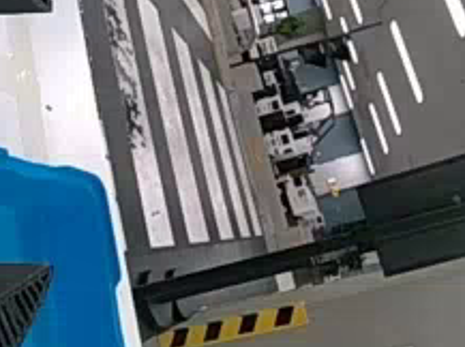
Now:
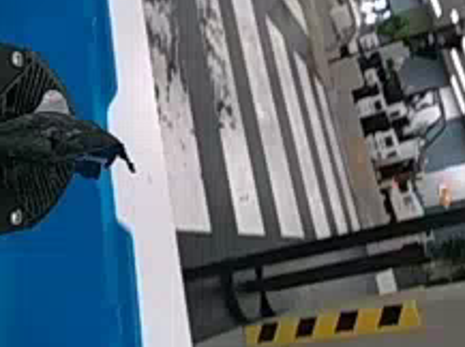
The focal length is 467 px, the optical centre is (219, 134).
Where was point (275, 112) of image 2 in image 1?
[181, 122]
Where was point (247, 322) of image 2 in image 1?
[161, 330]
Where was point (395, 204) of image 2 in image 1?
[291, 198]
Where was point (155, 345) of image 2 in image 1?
out of view
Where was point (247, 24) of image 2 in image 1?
[155, 40]
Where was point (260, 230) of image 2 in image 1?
[170, 241]
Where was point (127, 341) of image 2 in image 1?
out of view
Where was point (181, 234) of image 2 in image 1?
hidden
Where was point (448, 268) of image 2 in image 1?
[337, 251]
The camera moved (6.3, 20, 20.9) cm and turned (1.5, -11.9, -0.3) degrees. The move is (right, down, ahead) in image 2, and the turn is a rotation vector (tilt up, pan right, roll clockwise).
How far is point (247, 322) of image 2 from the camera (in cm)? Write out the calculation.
Same point in image 1: (161, 330)
Lens distortion: small
Corrected for the turn = (161, 330) rotated by (-1.5, 11.9, 0.3) degrees = (257, 344)
Parallax in y = 344 − 322 = 22 px
Pixels from centre = 344 − 134 = 210 px
Depth = (focal length × move down − pixels from centre × move ahead) ÷ parallax = (467 × 20 − 210 × 20.9) ÷ 22 = (9340 − 4389) ÷ 22 = 4951 ÷ 22 = 225.0 cm
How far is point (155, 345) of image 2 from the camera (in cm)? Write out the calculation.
Same point in image 1: out of view, so can't triangulate
Estimated depth ≈ 36.9 cm
